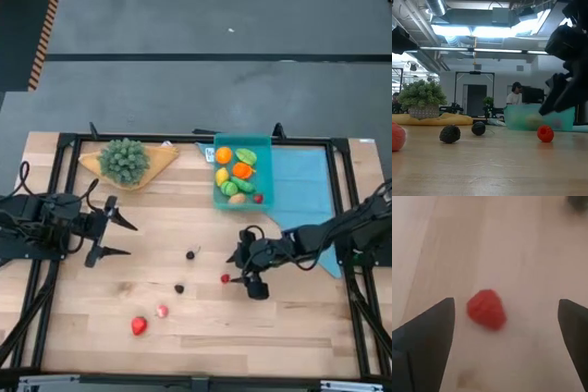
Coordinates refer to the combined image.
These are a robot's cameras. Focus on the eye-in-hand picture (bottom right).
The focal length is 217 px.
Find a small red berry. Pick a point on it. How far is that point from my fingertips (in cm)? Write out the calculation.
Where the fingertips would meet: at (509, 310), depth ≈ 10.9 cm
Small red berry: at (487, 309), depth ≈ 13.8 cm
Ahead = object depth − fingertip depth = 13.8 − 10.9 = 2.9 cm
Right of the fingertips ≈ -1.1 cm
Down from the fingertips ≈ 0.4 cm
Total distance = √(ahead² + right² + down²) = √(2.9² + (-1.1)² + 0.4²) = 3.1 cm
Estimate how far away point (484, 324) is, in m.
0.142
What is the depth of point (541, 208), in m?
0.191
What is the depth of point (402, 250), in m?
0.178
